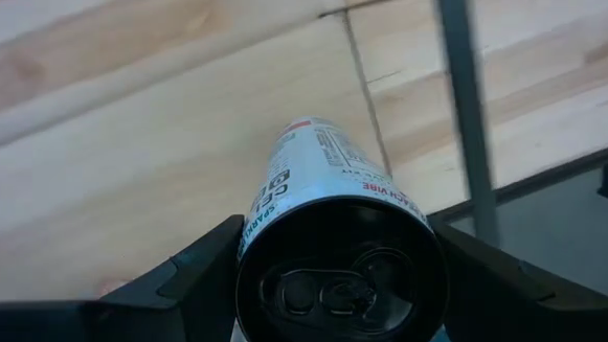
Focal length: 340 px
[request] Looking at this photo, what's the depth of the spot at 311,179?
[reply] 8.7 cm
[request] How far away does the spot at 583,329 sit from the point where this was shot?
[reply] 5.1 cm
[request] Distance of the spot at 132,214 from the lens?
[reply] 25.4 cm
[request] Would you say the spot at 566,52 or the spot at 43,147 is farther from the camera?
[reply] The spot at 566,52
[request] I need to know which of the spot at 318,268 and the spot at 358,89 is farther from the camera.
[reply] The spot at 358,89
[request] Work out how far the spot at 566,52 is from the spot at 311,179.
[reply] 33.9 cm
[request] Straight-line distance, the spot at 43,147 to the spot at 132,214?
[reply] 7.3 cm
